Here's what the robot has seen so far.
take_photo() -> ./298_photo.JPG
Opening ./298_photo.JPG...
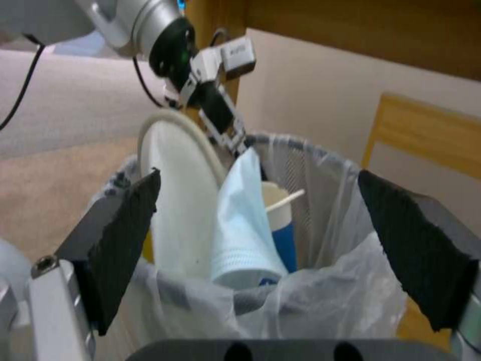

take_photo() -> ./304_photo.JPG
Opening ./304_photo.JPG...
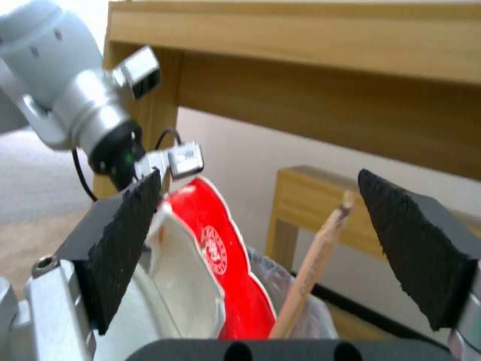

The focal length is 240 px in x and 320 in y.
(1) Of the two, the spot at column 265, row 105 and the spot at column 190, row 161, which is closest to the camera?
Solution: The spot at column 190, row 161.
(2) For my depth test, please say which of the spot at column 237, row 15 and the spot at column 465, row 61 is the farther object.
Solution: Farther: the spot at column 237, row 15
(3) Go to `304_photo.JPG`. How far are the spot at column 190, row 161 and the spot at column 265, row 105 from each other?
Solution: Around 0.70 m.
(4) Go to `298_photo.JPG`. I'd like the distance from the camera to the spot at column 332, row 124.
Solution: Maybe 1.24 m.
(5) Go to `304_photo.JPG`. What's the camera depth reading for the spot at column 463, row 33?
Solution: 0.42 m, roughly.
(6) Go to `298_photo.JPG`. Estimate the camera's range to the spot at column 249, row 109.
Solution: 1.46 m from the camera.
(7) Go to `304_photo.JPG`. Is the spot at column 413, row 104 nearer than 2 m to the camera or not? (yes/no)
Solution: yes
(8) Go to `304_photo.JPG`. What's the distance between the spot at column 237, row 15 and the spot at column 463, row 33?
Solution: roughly 0.44 m
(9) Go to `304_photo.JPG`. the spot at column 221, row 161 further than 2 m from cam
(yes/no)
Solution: no
